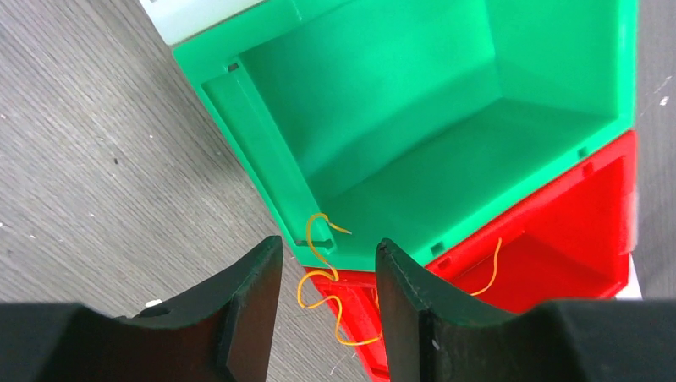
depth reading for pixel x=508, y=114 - 22.2 cm
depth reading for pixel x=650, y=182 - 34.9 cm
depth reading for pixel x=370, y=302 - 19.9 cm
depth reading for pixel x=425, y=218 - 17.6 cm
